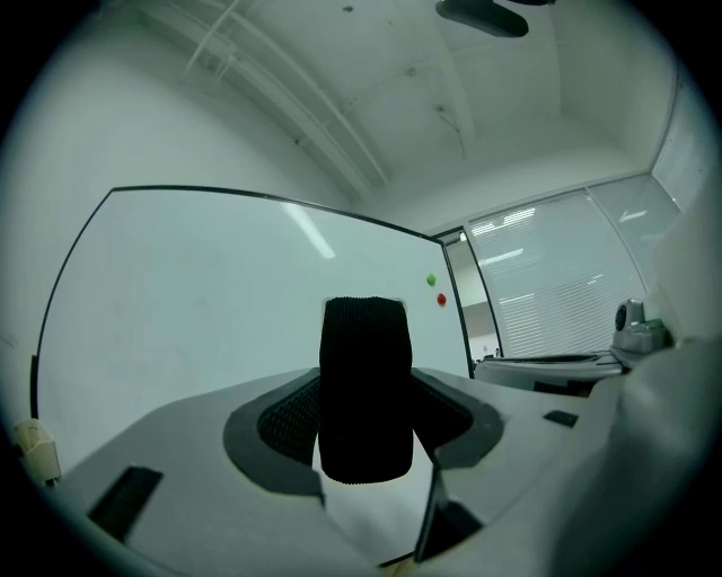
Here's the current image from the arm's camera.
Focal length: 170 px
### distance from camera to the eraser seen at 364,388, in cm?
8.1 cm.

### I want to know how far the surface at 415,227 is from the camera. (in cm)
168.2 cm.

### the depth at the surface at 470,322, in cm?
149.6 cm.

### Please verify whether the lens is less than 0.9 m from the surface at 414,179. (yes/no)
No.

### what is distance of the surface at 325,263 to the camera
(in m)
0.351 m.

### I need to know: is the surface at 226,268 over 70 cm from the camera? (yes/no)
No.

